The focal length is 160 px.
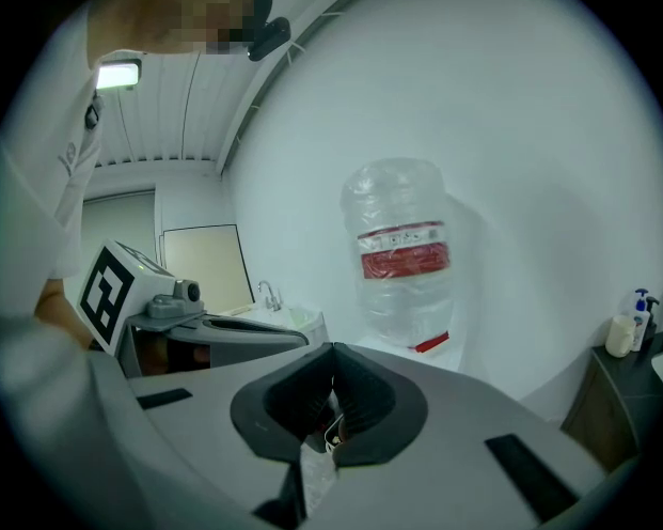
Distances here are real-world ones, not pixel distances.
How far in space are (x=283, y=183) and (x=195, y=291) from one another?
1062 mm

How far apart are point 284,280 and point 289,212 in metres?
0.505

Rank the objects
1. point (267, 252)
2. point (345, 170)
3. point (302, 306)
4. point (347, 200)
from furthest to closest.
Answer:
point (267, 252)
point (302, 306)
point (345, 170)
point (347, 200)

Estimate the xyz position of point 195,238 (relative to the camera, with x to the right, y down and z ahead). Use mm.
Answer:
(-1599, -305, 1561)

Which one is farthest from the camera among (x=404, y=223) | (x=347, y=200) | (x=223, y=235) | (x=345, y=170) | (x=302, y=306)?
(x=223, y=235)

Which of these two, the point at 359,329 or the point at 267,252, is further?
the point at 267,252

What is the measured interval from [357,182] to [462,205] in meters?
0.319

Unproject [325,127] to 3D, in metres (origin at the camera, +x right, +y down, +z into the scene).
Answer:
(-0.032, -0.697, 0.672)

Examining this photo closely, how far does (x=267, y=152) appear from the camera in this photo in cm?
111.0

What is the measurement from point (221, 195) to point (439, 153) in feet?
8.820

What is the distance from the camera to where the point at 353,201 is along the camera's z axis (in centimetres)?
35.5

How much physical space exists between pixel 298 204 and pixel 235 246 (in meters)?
1.381

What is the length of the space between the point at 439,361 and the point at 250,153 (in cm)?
203.9

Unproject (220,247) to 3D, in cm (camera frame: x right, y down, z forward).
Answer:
(-134.8, -21.2, 172.8)

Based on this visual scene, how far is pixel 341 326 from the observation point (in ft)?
2.730

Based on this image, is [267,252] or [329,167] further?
[267,252]

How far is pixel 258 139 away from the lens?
1.198 m

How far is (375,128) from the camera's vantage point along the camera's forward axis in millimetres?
504

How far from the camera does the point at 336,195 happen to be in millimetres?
706

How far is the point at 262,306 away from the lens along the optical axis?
4.743 feet

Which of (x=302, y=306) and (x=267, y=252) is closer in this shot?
(x=302, y=306)

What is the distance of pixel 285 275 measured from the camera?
1.160 meters

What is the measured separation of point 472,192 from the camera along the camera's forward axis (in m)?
0.343
